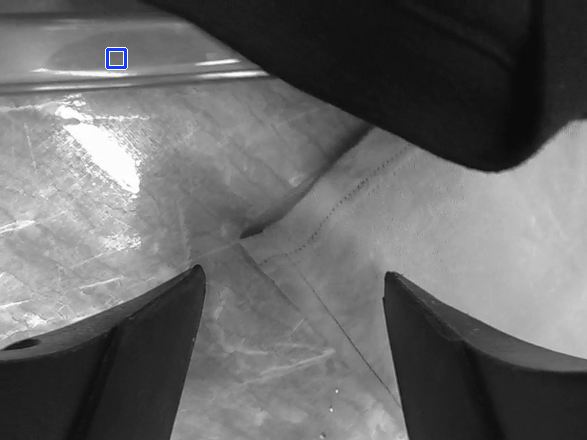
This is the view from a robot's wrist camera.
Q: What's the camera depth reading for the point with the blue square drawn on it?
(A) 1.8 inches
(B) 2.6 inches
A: B
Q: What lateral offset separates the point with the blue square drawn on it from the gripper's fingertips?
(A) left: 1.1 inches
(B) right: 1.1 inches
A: A
